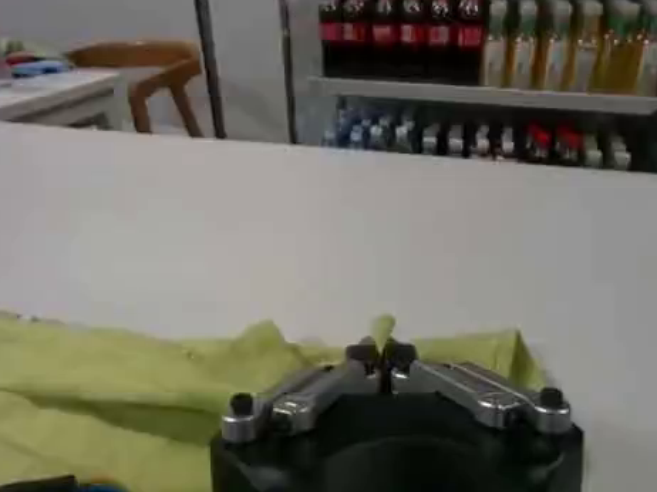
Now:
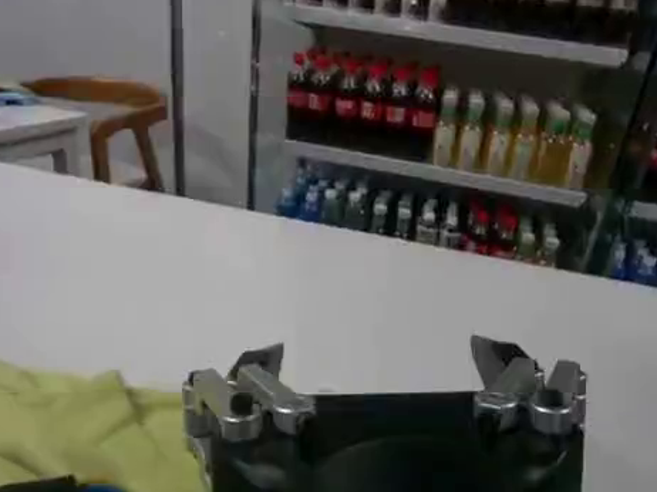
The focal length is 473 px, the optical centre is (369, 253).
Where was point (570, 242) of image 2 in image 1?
[643, 156]
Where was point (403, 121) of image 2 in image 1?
[448, 41]
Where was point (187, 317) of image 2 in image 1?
[244, 257]
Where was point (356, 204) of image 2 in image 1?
[403, 139]
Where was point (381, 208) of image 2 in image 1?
[430, 141]
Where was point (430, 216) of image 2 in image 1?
[483, 144]
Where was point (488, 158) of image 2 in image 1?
[545, 71]
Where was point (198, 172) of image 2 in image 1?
[238, 127]
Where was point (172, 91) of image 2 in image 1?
[202, 44]
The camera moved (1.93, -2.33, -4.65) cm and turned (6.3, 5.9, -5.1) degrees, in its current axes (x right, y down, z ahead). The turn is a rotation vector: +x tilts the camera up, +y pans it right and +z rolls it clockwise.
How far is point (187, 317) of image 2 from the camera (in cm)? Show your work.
Match in image 1: (244, 257)
Lens distortion: small
With the camera's turn undone = (244, 257) rotated by (-6.3, -5.9, 5.1) degrees = (187, 296)
Shift in y = 296 - 317 = -21 px
Pixels from centre = 296 - 253 = 43 px
Depth = (focal length · move down - pixels from centre · move ahead) / shift = (473 · (-2.33) - 43 · (-4.65)) / (-21) = (-1102.09 - (-199.95)) / (-21) = -902.14 / (-21) = 43.0 cm
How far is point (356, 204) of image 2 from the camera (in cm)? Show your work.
Match in image 1: (403, 139)
Lens distortion: small
With the camera's turn undone = (403, 139) rotated by (-6.3, -5.9, 5.1) degrees = (362, 194)
Shift in y = 194 - 204 = -10 px
Pixels from centre = 194 - 253 = -59 px
Depth = (focal length · move down - pixels from centre · move ahead) / shift = (473 · (-2.33) - (-59) · (-4.65)) / (-10) = (-1102.09 - 274.35) / (-10) = -1376.44 / (-10) = 137.6 cm
